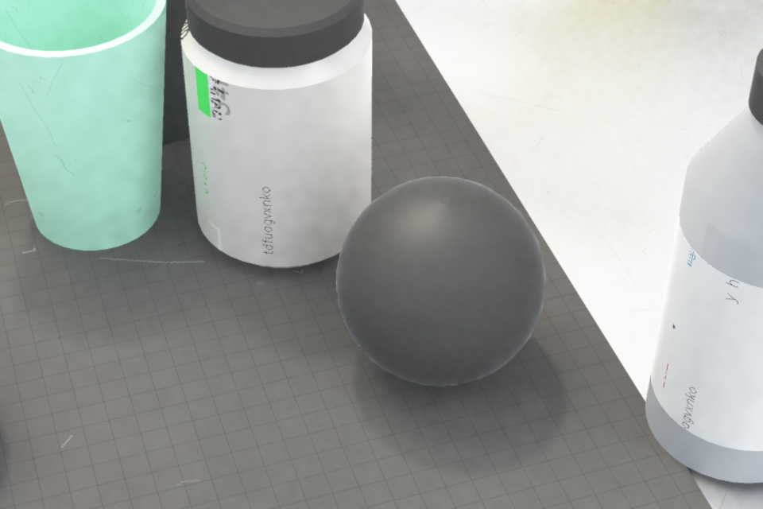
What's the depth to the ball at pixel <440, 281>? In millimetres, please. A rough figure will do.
That's 462 mm.
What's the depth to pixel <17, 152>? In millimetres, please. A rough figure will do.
That's 532 mm.
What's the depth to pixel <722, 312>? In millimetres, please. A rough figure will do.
That's 438 mm.
